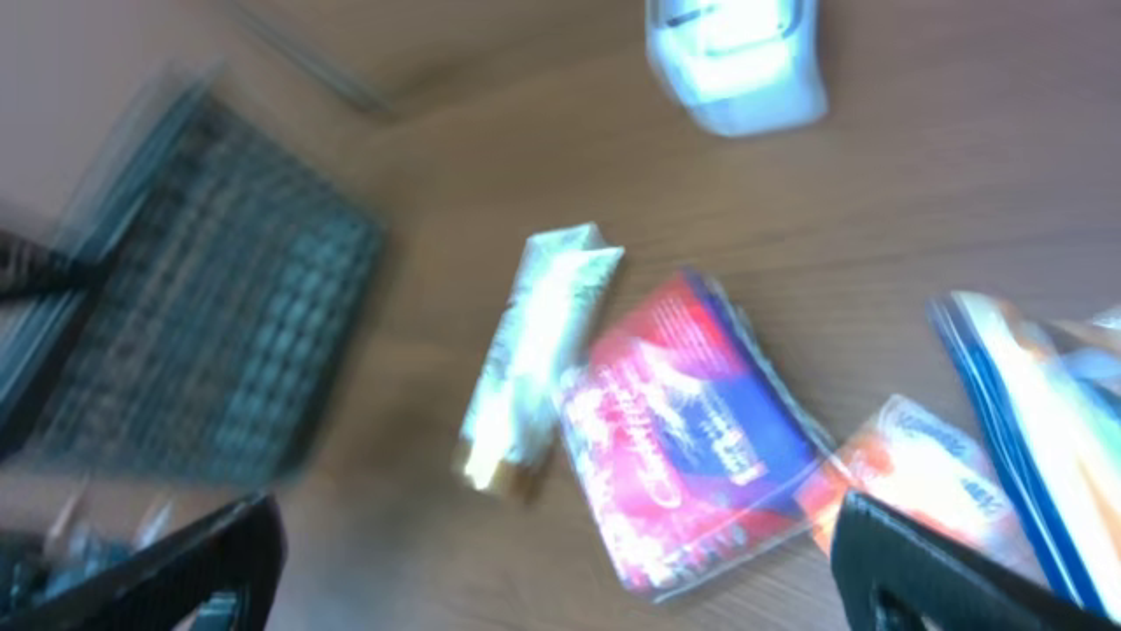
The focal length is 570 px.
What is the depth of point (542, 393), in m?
0.428
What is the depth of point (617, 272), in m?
0.461
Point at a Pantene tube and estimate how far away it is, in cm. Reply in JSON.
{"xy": [570, 262], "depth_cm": 45.7}
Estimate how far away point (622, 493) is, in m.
0.303
